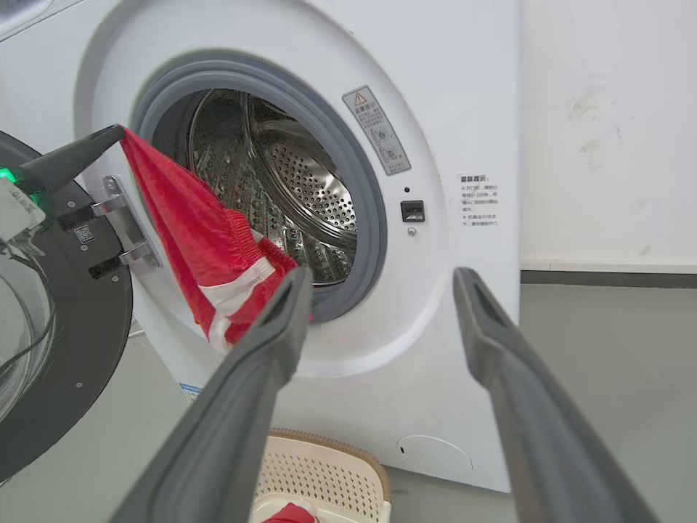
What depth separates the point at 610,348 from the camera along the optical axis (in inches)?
27.83

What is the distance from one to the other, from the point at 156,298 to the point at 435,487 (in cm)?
54.0

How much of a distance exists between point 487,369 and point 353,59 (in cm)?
28.8

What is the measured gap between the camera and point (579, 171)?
0.766 m

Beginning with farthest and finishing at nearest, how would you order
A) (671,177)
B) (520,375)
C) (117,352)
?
(671,177), (117,352), (520,375)

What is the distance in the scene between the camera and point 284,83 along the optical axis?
0.329m

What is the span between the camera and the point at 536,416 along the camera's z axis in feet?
0.213

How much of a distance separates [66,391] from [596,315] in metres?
1.012

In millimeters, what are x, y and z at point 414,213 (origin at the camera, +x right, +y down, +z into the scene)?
(66, -48, 350)

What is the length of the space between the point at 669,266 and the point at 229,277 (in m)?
0.966

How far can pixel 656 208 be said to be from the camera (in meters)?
0.729

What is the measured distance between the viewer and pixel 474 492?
1.797ft

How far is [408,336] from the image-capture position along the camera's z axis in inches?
16.71

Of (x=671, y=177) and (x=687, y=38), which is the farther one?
(x=671, y=177)

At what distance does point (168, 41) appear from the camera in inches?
13.98

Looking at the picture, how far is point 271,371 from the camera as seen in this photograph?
8.1cm

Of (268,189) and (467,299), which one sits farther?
(268,189)

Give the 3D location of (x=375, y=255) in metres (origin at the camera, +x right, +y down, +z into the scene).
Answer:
(0.029, -0.007, 0.391)

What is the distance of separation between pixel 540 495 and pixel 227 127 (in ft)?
2.594

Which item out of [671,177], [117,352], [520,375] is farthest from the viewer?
[671,177]

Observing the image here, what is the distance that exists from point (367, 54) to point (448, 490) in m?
0.620

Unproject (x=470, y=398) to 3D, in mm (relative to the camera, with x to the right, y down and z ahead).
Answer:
(151, 169, 430)
